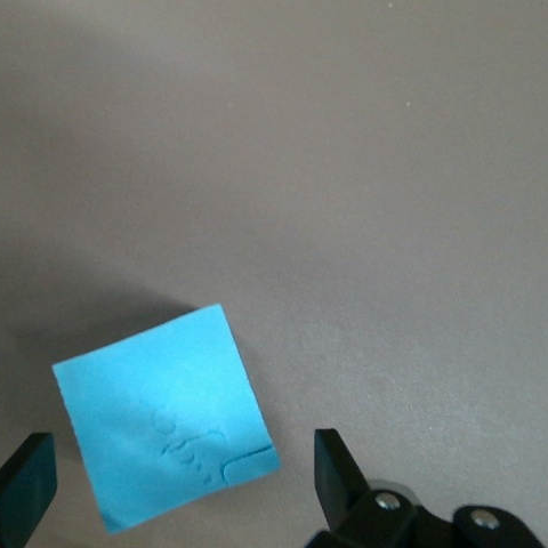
* **the light blue block near (162, 405) depth estimate (m):** 0.149
* **required jaw opening for the light blue block near (162, 405) (m):** 0.060
